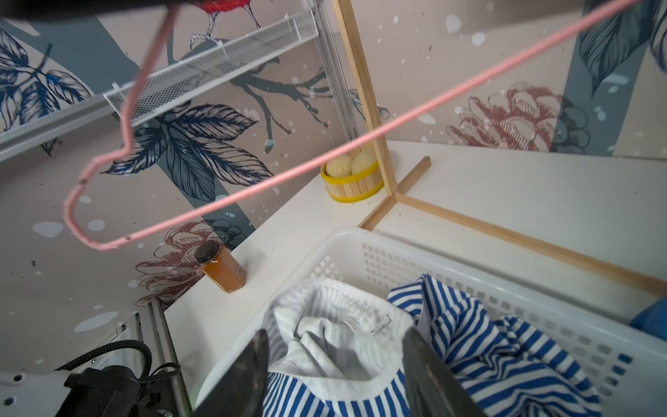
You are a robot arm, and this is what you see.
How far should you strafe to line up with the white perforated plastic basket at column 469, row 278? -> 13.6 centimeters to the right.
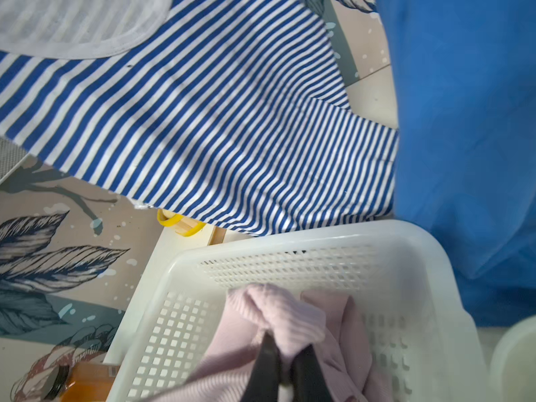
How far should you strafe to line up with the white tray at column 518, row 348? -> 14.4 centimeters to the right.
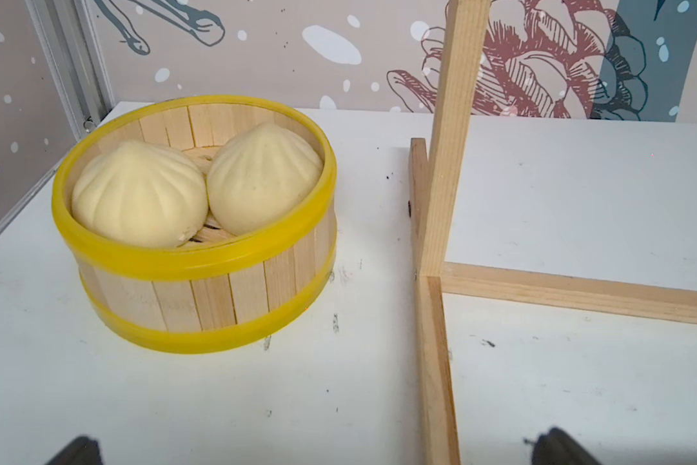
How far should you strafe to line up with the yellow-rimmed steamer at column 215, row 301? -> 4.7 centimeters to the left.
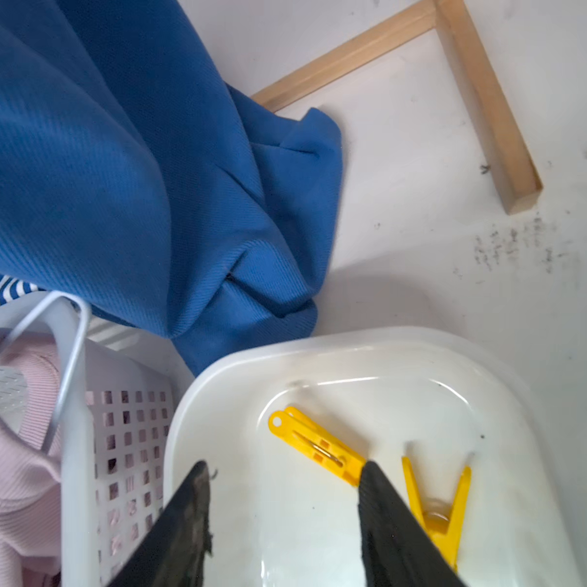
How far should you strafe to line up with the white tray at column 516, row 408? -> 8.0 centimeters to the right.
